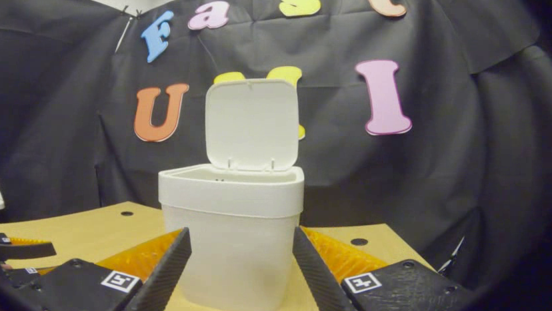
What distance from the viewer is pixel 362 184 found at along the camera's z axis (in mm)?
673

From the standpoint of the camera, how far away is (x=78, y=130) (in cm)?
72.0

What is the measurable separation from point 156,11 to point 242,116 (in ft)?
4.013

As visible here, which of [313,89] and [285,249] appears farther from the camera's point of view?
[313,89]

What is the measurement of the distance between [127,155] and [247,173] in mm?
783

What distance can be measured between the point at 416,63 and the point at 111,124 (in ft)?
4.623

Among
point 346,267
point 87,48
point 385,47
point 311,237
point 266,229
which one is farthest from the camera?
point 87,48

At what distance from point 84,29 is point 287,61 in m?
1.231

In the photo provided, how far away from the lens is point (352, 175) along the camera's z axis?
0.673m

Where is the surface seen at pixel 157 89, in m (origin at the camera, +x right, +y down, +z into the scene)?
(-0.551, -0.345, 0.830)

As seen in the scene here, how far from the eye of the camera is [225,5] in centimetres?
77.7

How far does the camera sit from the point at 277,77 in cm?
72.5

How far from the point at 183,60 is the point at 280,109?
0.704 metres

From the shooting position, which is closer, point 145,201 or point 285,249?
point 285,249

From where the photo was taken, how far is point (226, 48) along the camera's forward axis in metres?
0.768

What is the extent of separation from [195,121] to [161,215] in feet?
1.530

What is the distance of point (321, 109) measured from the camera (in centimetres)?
69.8

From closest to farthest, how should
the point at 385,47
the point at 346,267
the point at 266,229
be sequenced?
the point at 346,267, the point at 266,229, the point at 385,47

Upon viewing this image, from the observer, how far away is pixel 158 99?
0.827m

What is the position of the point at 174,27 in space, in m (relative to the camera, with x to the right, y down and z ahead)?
(-0.520, -0.771, 0.832)

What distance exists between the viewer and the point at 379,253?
0.486 metres

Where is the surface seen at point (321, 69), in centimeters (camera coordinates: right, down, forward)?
(17.3, -34.7, 69.5)
